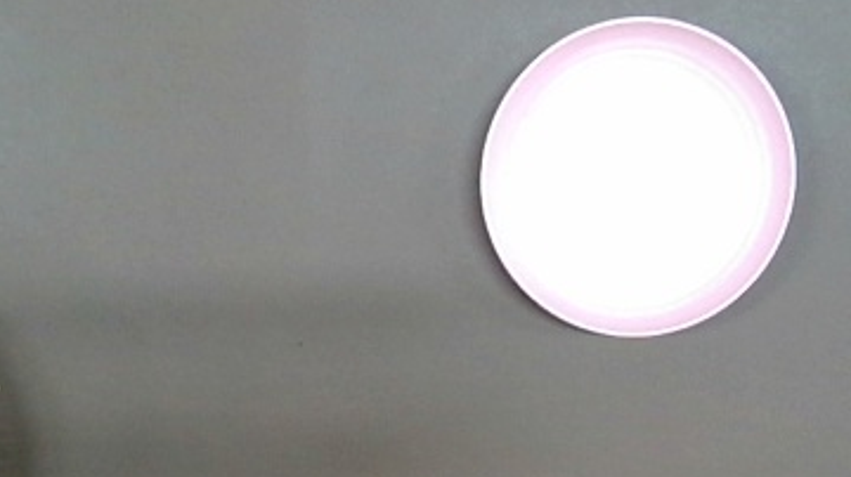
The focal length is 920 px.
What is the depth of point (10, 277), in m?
0.612
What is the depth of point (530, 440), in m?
0.631
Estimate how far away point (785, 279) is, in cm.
60.7
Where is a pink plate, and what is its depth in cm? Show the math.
Location: (639, 149)
Endpoints: (524, 290), (750, 65)
Apparent size = sqrt((750 - 524)^2 + (290 - 65)^2) = 319 px
True size ≈ 19.7 cm
Depth = focal length * true size / apparent size = 920 * 19.7 / 319 = 56.8 cm
